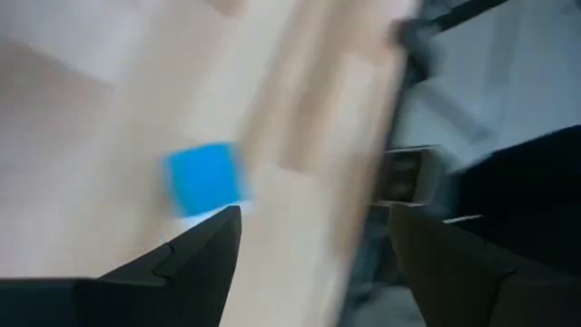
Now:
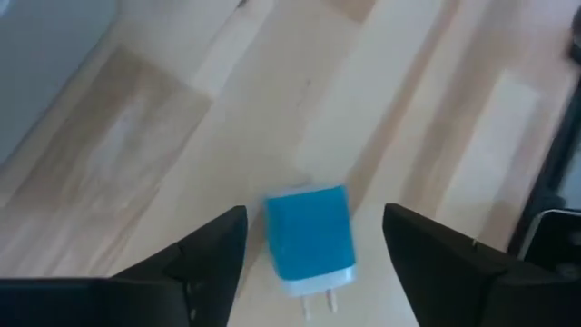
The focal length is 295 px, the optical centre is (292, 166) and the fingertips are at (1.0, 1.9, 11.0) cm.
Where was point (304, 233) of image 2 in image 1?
[199, 178]
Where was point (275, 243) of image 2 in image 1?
[176, 190]
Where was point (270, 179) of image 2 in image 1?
[166, 146]
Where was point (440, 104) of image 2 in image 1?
[304, 79]
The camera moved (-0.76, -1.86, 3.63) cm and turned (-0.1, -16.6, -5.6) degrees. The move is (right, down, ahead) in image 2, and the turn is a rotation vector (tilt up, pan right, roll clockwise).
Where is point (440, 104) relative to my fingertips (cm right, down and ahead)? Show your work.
In image 1: (304, 79)
Lens distortion: small
Corrected for the turn = (304, 79) rotated by (0.1, 16.6, 5.6) degrees = (402, 79)
Shift in x = 402 - 440 = -38 px
Pixels from centre = 402 - 292 = 110 px
Depth = (focal length × move right - pixels from centre × move ahead) / shift = (295 × (-0.76) - 110 × 3.63) / (-38) = (-224.2 - 399.3) / (-38) = -623.5 / (-38) = 16.4 cm
Right of the camera = (x - centre x) × depth / focal length = (440 - 292) × 16.4 / 295 = 8.2 cm
Down from the camera = (y - centre y) × depth / focal length = (104 - 166) × 16.4 / 295 = -3.4 cm
Offset = (right, down, depth) - fingertips = (8.2, -3.4, 16.4) - (1.0, 1.9, 11.0) = (7.2, -5.3, 5.4) cm
Between the fingers? no
